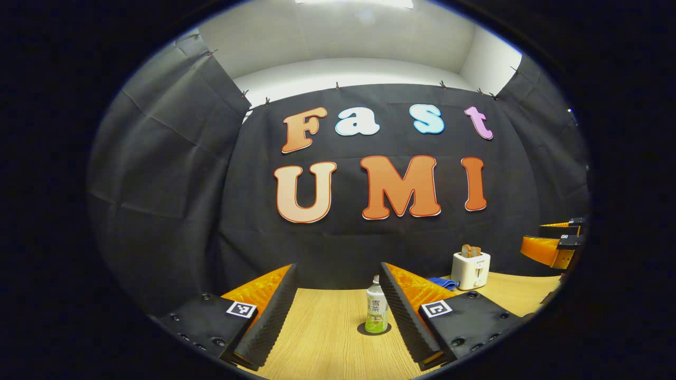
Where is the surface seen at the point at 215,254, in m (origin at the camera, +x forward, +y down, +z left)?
(0.667, 0.367, 0.641)

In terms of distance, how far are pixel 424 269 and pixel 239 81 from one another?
2.38 meters

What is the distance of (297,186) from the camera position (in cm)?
80.0

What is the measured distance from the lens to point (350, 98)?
932 mm

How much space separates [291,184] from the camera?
80.4 cm

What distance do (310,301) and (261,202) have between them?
580 mm

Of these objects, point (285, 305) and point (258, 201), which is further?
point (258, 201)

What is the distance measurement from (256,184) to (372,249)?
68.6 centimetres

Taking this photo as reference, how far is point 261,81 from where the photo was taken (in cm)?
119.8

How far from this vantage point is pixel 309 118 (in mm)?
936

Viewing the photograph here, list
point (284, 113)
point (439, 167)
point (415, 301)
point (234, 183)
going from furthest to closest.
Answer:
1. point (284, 113)
2. point (234, 183)
3. point (439, 167)
4. point (415, 301)

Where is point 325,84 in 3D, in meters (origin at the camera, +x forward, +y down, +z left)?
(1.107, -1.007, 0.092)

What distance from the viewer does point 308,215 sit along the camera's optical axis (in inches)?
29.32

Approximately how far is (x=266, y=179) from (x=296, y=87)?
38.15 inches

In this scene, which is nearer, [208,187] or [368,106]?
[208,187]

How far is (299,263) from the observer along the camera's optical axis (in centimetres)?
70.6

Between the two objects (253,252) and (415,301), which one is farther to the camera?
(253,252)

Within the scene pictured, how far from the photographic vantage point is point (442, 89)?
81.7 cm

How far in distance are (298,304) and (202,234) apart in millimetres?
582

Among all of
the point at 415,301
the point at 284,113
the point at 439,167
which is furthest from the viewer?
the point at 284,113

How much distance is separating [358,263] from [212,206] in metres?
0.80

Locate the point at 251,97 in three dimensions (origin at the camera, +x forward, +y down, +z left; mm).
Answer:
(1179, -1007, 790)

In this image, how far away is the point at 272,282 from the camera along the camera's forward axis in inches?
3.96
